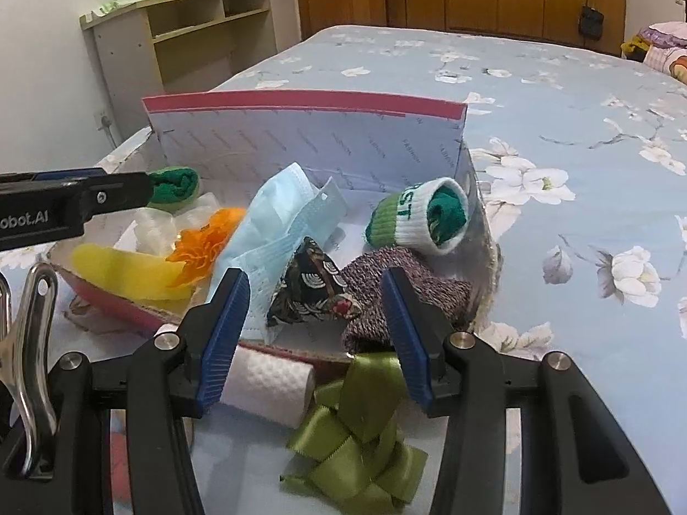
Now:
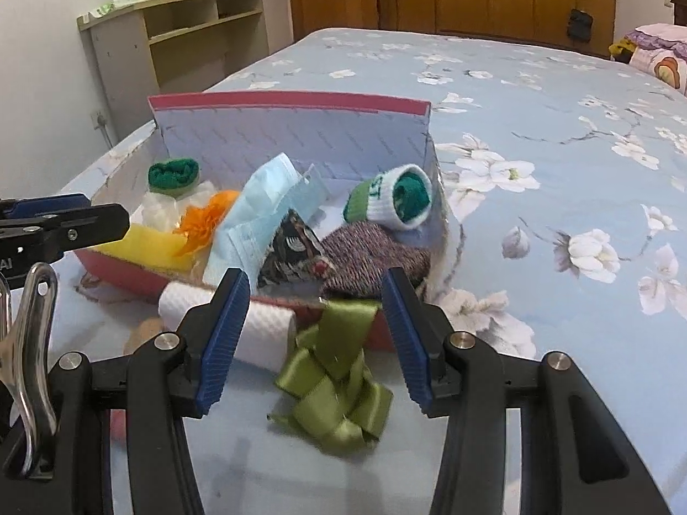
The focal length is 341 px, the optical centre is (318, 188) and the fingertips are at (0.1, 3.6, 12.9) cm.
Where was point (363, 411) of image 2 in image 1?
[393, 475]
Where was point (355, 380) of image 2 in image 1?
[386, 443]
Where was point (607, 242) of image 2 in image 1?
[647, 260]
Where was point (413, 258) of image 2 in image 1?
[454, 294]
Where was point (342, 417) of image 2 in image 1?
[368, 481]
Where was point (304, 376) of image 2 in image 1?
[324, 437]
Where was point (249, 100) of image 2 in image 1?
[256, 101]
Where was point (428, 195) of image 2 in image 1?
[465, 213]
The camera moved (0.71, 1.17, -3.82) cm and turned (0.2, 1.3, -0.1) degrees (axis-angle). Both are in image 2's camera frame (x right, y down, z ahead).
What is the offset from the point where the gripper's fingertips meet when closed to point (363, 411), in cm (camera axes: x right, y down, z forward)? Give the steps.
In image 1: (393, 475)
Lens distortion: too large to triangulate
Depth by eye ≈ 14.4 cm
Right of the camera ≈ 2.3 cm
Down from the camera ≈ 11.2 cm
Offset = (right, down, depth) - fingertips = (2.3, 11.2, 14.4) - (0.1, 3.6, 12.9) = (2.2, 7.6, 1.5) cm
Would closing now pinch that exact spot? no
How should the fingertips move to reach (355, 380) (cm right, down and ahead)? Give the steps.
In image 1: (386, 443)
Lens distortion: too large to triangulate
Depth by eye ≈ 14.8 cm
Right of the camera ≈ 1.8 cm
Down from the camera ≈ 9.4 cm
Offset = (right, down, depth) - fingertips = (1.8, 9.4, 14.8) - (0.1, 3.6, 12.9) = (1.7, 5.8, 1.9) cm
Would closing now pinch that exact spot? no
